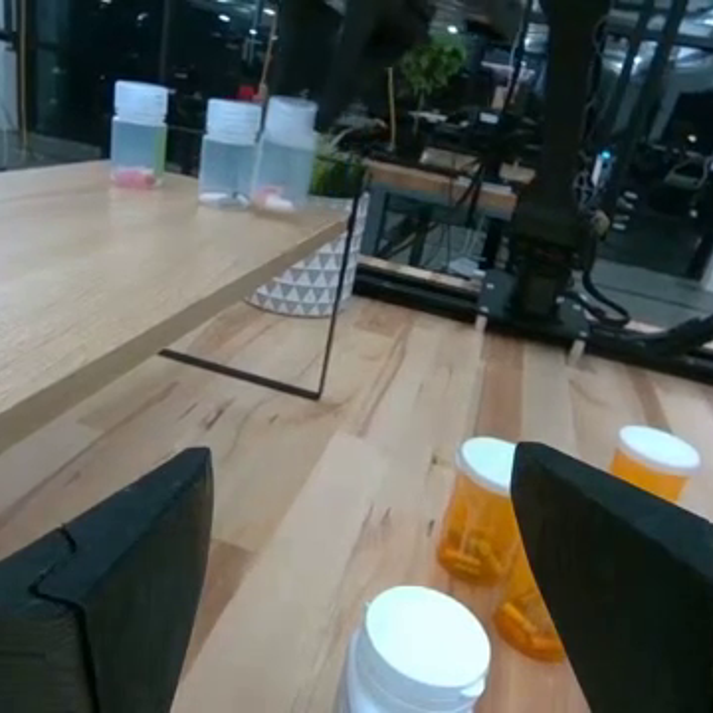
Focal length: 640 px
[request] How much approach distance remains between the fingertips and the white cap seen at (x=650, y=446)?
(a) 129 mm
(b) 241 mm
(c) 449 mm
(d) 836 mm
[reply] b
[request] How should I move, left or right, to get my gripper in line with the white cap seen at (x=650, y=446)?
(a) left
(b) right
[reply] b
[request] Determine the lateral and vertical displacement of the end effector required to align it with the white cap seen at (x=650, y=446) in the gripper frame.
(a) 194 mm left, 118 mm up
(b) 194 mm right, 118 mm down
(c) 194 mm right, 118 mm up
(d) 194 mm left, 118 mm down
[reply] b
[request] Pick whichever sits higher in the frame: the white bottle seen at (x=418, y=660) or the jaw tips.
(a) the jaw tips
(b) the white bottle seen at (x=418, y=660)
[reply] a
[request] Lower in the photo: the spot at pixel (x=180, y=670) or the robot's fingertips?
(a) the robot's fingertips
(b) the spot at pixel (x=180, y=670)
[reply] b
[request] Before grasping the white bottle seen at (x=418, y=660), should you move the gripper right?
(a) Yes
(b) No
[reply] a
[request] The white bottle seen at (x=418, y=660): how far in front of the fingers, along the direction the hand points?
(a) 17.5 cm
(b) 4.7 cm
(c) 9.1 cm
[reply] b
